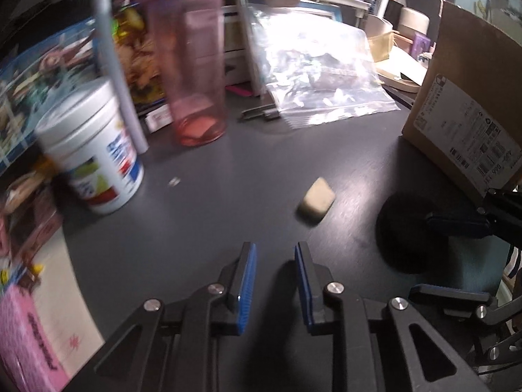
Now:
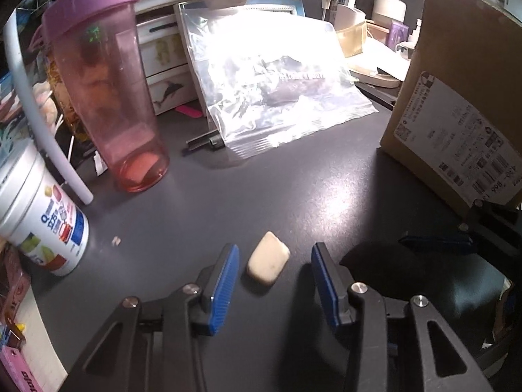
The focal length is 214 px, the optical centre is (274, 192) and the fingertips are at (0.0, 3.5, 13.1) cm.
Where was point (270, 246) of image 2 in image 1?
[321, 187]
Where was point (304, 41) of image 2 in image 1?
[342, 43]
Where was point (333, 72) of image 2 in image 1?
[364, 72]
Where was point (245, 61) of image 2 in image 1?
[295, 53]
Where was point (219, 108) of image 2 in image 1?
[274, 86]
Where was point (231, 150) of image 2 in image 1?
[283, 120]
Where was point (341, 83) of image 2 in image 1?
[370, 83]
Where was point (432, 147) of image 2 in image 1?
[444, 135]
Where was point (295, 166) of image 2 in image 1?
[332, 143]
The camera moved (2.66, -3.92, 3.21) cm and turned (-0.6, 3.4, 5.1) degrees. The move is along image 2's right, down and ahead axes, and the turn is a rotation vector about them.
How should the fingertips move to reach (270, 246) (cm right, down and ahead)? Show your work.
In image 1: (321, 187)
Lens distortion: small
With the camera's turn undone = (321, 187) rotated by (0.6, -3.4, -5.1) degrees = (307, 181)
Shift in y = 181 - 246 = -65 px
Pixels from centre = 181 - 192 = -11 px
Depth = (focal length * move down - pixels from centre * move ahead) / shift = (214 * (-3.92) - (-11) * 3.21) / (-65) = (-838.88 - (-35.31)) / (-65) = -803.57 / (-65) = 12.4 cm
Right of the camera = (x - centre x) * depth / focal length = (270 - 274) * 12.4 / 214 = -0.2 cm
Down from the camera = (y - centre y) * depth / focal length = (246 - 192) * 12.4 / 214 = 3.1 cm
Offset = (right, down, depth) - fingertips = (-0.2, 3.1, 12.4) - (0.0, 3.5, 13.1) = (-0.2, -0.4, -0.7) cm
Between the fingers? yes
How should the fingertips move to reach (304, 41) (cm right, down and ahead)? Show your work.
In image 1: (342, 43)
Lens distortion: too large to triangulate
Depth ~ 22.1 cm
Right of the camera ~ 3.8 cm
Down from the camera ~ -19.3 cm
Offset = (right, down, depth) - fingertips = (3.8, -19.3, 22.1) - (0.0, 3.5, 13.1) = (3.8, -22.8, 9.0) cm
Between the fingers? no
